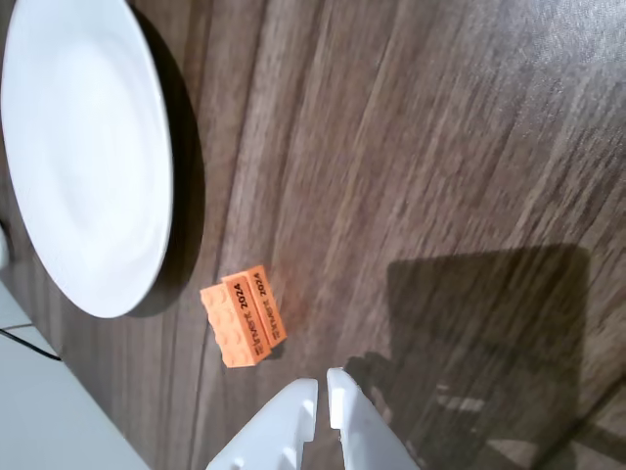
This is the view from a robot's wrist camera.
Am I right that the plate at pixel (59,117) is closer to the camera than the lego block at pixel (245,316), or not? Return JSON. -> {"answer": false}
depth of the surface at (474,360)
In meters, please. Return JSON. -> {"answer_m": 0.107}
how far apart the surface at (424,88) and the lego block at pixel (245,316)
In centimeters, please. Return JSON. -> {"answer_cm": 10.1}
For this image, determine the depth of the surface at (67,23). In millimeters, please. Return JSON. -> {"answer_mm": 187}
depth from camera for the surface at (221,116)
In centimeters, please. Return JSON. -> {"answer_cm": 15.1}
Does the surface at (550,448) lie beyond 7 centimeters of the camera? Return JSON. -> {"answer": true}
